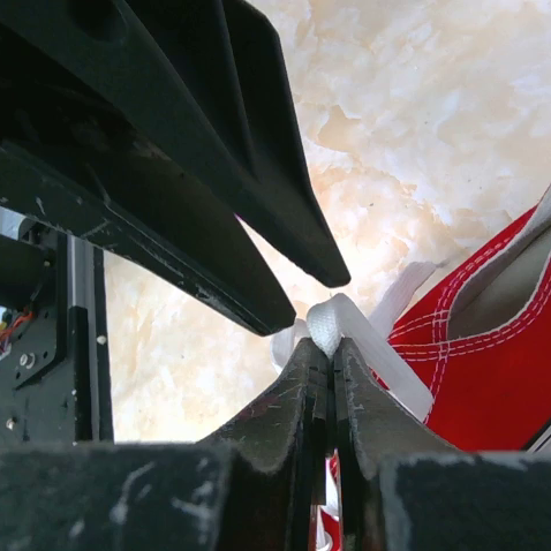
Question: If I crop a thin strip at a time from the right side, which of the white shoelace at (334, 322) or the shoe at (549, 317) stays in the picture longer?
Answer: The white shoelace

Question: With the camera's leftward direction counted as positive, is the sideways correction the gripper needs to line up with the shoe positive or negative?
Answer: Negative

